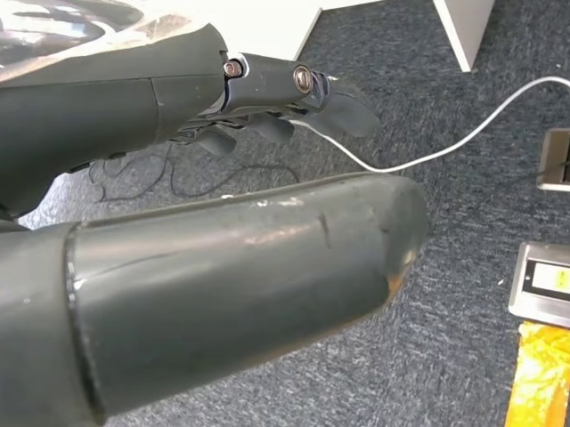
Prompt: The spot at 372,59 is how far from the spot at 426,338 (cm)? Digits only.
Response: 63.4

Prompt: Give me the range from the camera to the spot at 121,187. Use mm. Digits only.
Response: 1148

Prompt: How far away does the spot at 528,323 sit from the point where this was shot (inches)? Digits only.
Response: 20.4

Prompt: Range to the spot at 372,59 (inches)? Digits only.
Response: 35.3

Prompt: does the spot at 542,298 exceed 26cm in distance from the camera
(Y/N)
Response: Y

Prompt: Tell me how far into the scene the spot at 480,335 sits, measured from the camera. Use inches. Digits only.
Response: 21.3

